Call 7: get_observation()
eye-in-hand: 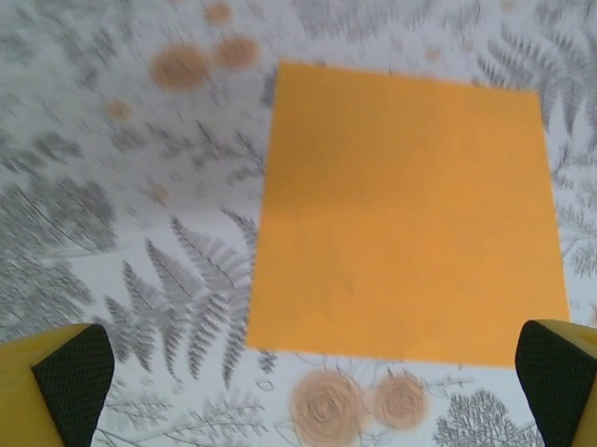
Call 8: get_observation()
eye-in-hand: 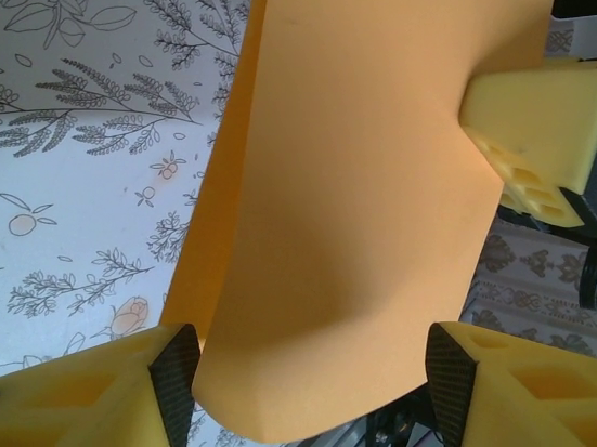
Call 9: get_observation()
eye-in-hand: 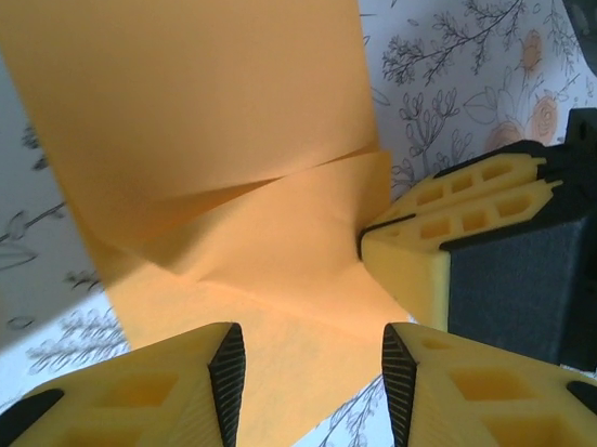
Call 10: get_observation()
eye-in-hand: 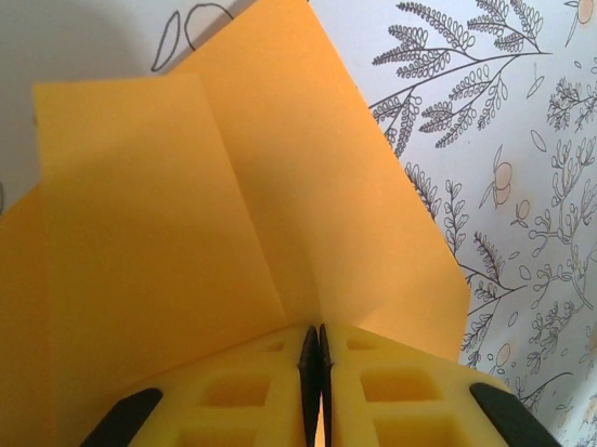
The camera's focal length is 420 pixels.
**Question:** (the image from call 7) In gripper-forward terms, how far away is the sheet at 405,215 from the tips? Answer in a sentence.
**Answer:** Counting only the direction the gripper points, the sheet at 405,215 is ahead of the jaw tips by 0.170 meters.

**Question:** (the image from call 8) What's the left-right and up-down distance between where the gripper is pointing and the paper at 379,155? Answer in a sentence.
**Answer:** The in-plane displacement between the gripper axis and the paper at 379,155 amounts to 0.016 meters right and 0.033 meters up.

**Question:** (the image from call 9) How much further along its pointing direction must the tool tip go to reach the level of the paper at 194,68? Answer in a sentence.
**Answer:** The forward offset of the paper at 194,68 from the gripper's fingertips along the tool axis is 0.046 meters.

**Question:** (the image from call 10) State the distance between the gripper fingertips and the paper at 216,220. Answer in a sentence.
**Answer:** From the end effector fingertips to the paper at 216,220 it is 0.038 meters.

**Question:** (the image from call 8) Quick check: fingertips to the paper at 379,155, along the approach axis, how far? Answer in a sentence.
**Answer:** The fingertips would draw even with the paper at 379,155 after a forward move of 0.029 meters.

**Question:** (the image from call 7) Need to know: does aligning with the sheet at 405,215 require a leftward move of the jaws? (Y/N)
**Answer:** N

